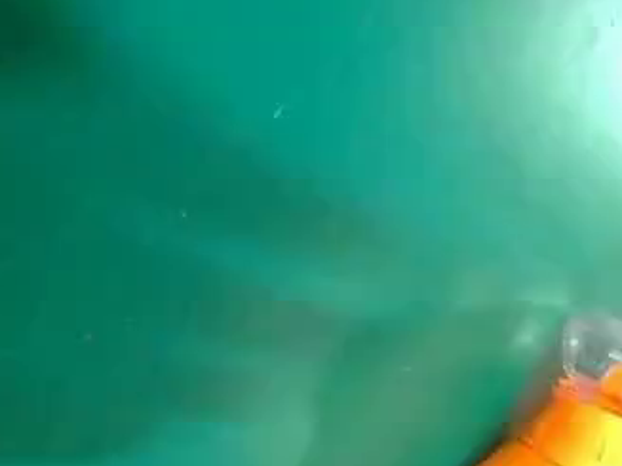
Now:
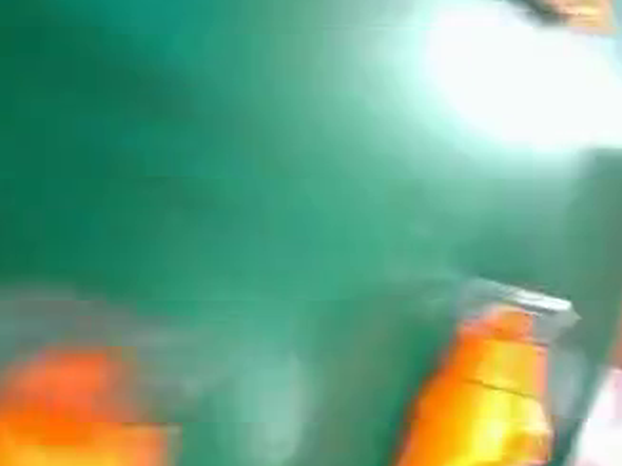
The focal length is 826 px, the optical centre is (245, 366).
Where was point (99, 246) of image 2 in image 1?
[293, 275]
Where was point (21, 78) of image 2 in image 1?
[243, 61]
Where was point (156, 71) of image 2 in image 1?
[405, 67]
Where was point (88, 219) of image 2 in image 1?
[287, 242]
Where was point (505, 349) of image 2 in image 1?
out of view
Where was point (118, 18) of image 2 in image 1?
out of view
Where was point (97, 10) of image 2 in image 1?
out of view
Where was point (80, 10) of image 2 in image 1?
out of view
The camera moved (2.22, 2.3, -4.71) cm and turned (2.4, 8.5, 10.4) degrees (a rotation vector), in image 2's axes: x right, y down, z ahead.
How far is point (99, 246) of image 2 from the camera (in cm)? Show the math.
Same point in image 1: (293, 275)
Lens distortion: small
Without the rotation = (293, 275) rotated by (-2.4, -8.5, -10.4) degrees = (157, 313)
Parallax in y = 313 − 246 = 67 px
Pixels from centre = 313 − 366 = -53 px
Depth = (focal length × move down − pixels from centre × move ahead) ÷ parallax = (826 × 2.3 − (-53) × (-4.71)) ÷ 67 = (1899.8 − 249.63) ÷ 67 = 1650.17 ÷ 67 = 24.6 cm
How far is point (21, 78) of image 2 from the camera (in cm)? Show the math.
Same point in image 1: (243, 61)
Lens distortion: small
Without the rotation = (243, 61) rotated by (-2.4, -8.5, -10.4) degrees = (69, 112)
Parallax in x = 69 − 21 = 48 px
Pixels from centre = 69 − 245 = -176 px
Depth = (focal length × move right − pixels from centre × move ahead) ÷ parallax = (826 × 2.22 − (-176) × (-4.71)) ÷ 48 = (1833.72 − 828.96) ÷ 48 = 1004.76 ÷ 48 = 20.9 cm
